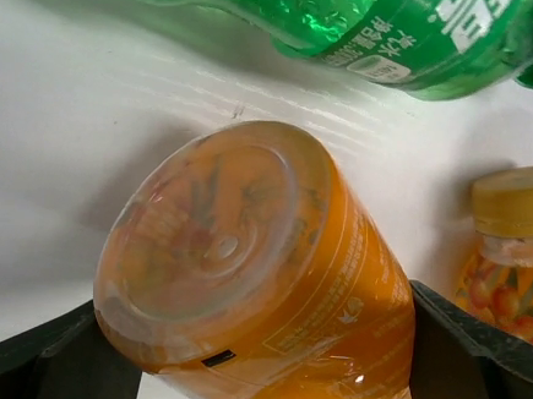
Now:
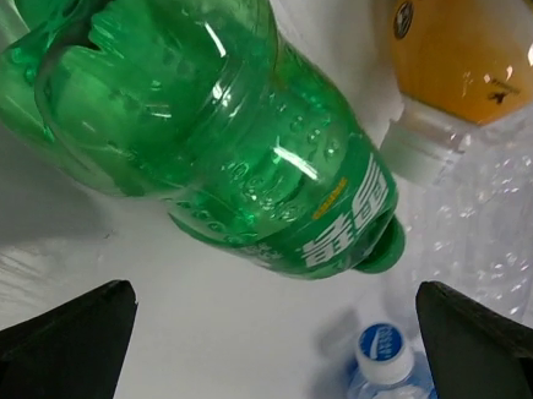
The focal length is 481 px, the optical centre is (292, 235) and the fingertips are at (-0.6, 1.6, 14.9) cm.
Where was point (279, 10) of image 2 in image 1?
out of view
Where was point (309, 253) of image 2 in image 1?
[452, 23]
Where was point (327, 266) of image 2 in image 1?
[489, 46]
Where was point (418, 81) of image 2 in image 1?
out of view
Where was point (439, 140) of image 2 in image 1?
out of view
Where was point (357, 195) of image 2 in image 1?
out of view
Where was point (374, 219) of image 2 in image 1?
out of view
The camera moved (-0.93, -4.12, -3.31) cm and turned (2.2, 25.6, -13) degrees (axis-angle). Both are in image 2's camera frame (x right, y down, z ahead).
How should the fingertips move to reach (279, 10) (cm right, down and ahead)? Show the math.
Match in image 1: out of view, so can't triangulate
Estimated depth ≈ 15.7 cm
Right of the camera = (x − centre x) × depth ÷ focal length = (279 − 292) × 15.7 ÷ 481 = -0.4 cm
Down from the camera = (y − centre y) × depth ÷ focal length = (10 − 235) × 15.7 ÷ 481 = -7.3 cm
From the fingertips = (right, down, depth) − fingertips = (-0.4, -7.3, 15.7) − (-0.6, 1.6, 14.9) = (0.2, -8.9, 0.8) cm
Is that point where the fingertips would close? no
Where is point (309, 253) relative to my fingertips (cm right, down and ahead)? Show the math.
Match in image 1: (452, 23)
Lens distortion: small
With the camera's turn undone = (452, 23) rotated by (-2.2, -25.6, 13) degrees = (270, 72)
Disparity in y = 72 − 253 = -181 px
Pixels from centre = 72 − 235 = -163 px
Depth = (focal length × move down − pixels from centre × move ahead) ÷ disparity = (481 × (-4.12) − (-163) × (-3.31)) ÷ (-181) = (-1981.72 − 539.53) ÷ (-181) = -2521.25 ÷ (-181) = 13.9 cm
Right of the camera = (x − centre x) × depth ÷ focal length = (309 − 292) × 13.9 ÷ 481 = 0.5 cm
Down from the camera = (y − centre y) × depth ÷ focal length = (253 − 235) × 13.9 ÷ 481 = 0.5 cm
From the fingertips = (right, down, depth) − fingertips = (0.5, 0.5, 13.9) − (-0.6, 1.6, 14.9) = (1.1, -1.1, -1.0) cm
Is that point where the fingertips would close? maybe
